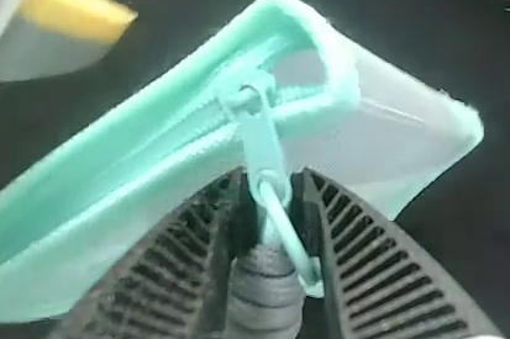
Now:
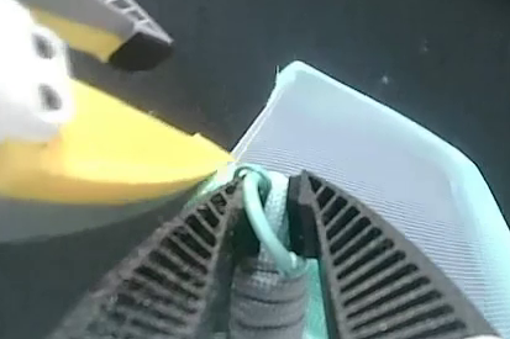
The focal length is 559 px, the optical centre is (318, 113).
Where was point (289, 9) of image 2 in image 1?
out of view
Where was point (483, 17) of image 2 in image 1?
out of view
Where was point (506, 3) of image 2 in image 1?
out of view
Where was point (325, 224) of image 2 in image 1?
on the gripper
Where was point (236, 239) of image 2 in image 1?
on the gripper
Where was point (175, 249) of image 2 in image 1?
on the gripper
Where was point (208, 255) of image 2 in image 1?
on the gripper
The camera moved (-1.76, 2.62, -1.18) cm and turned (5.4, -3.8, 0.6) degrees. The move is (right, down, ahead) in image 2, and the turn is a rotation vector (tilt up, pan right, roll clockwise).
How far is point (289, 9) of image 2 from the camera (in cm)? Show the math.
Same point in image 1: out of view, so can't triangulate
Depth ≈ 38.5 cm
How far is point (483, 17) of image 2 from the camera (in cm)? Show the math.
Same point in image 1: out of view, so can't triangulate
Depth ≈ 43.1 cm
